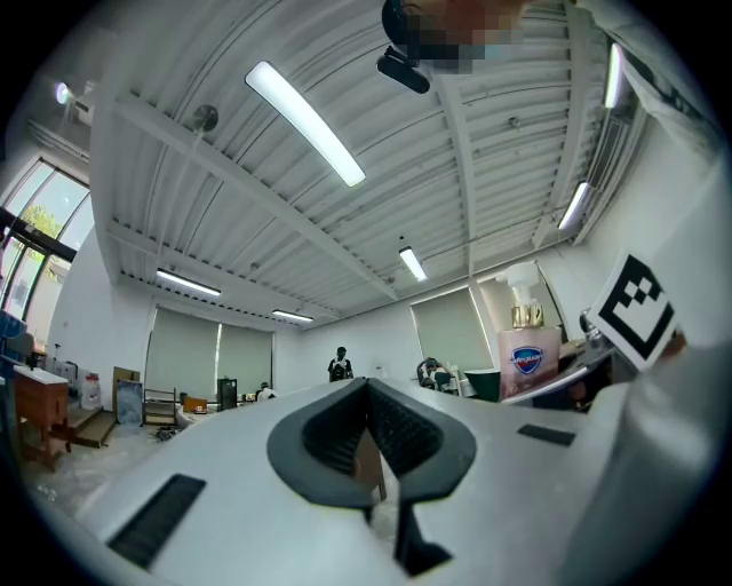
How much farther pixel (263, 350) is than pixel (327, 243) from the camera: 2.59 m.
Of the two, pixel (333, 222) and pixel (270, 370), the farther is pixel (270, 370).
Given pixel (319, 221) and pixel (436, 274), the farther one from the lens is pixel (436, 274).
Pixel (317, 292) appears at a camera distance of 3.98 m.
